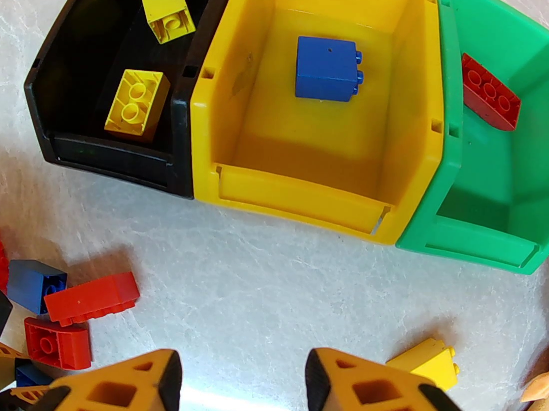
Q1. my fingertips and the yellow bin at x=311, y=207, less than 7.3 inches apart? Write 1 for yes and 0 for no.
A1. 1

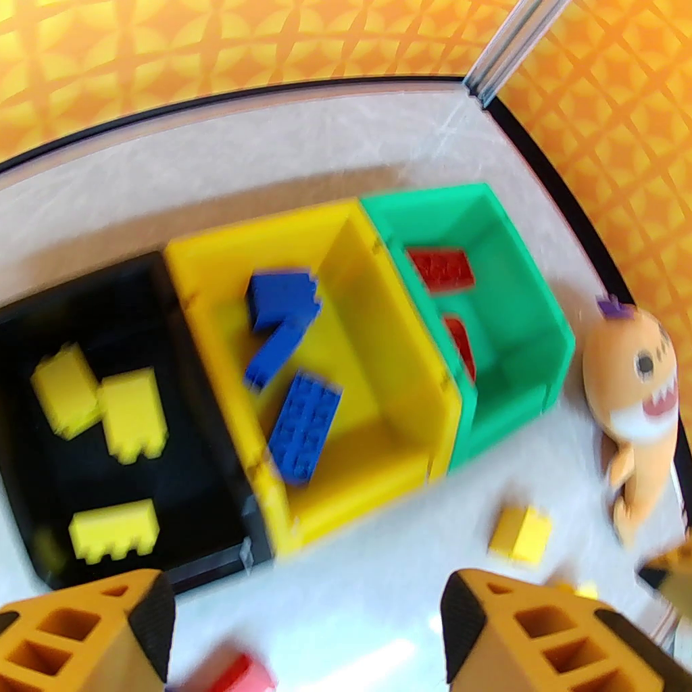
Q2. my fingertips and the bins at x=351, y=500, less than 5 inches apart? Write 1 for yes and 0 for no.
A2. 0

